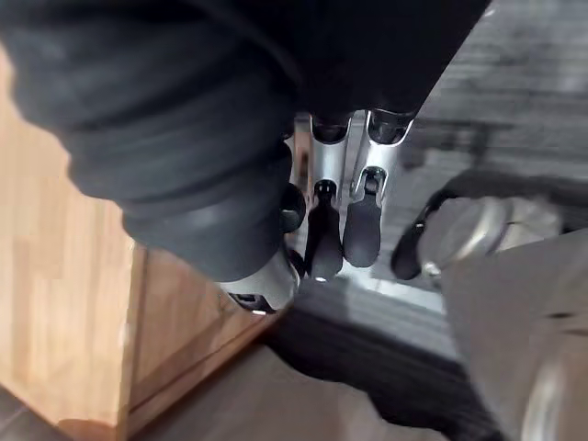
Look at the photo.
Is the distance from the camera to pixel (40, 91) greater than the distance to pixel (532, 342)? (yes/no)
No
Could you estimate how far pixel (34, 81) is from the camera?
0.046 m
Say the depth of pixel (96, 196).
0.062 m
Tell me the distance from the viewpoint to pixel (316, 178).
0.132 m
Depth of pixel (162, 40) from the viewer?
0.048 m
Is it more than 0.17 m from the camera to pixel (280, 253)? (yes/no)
No
